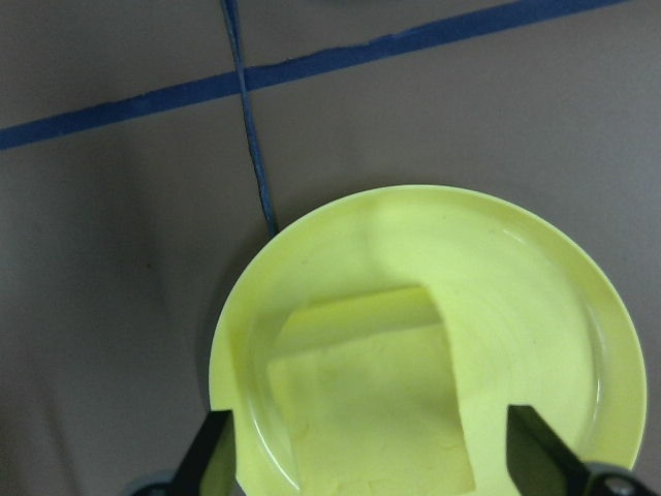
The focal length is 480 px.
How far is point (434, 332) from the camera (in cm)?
17.1
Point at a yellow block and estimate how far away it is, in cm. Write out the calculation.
Location: (367, 397)
Edges: (282, 417), (454, 387)
Apparent size = sqrt((454 - 282)^2 + (417 - 387)^2) = 175 px
Actual size ≈ 6.5 cm
Depth = focal length * actual size / apparent size = 480 * 6.5 / 175 = 17.8 cm
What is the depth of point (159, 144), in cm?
23.1
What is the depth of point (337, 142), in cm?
21.9
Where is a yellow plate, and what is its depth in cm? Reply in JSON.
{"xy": [563, 273], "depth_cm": 20.5}
